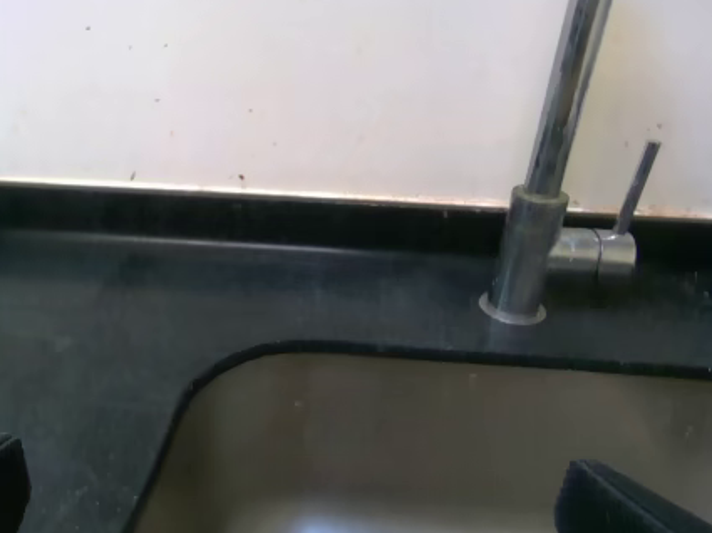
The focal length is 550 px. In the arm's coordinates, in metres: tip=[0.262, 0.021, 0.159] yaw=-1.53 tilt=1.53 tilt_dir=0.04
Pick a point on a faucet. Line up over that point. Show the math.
Faucet: at (546, 247)
Spot straight below the gripper: below the image
Gap right in the image ~ 0.172 m
Gap up in the image ~ 0.281 m
Image right, in the arm's axes = (cos(yaw), sin(yaw)) = (cos(-1.53), sin(-1.53)) = (0.041, -0.999)
Image up, in the arm's axes = (-sin(yaw), cos(yaw)) = (0.999, 0.041)
Move = gap right * image right + gap up * image up = 0.172 * (0.041, -0.999) + 0.281 * (0.999, 0.041) = (0.288, -0.160) m
Goal = tip + move = (0.262, 0.021) + (0.288, -0.160) = (0.550, -0.139) m
Distance to move = sqrt(0.288**2 + (-0.160)**2) = 0.329 m
Lined up before the move (within 0.02 m)? 0.329 >= 0.02, so no
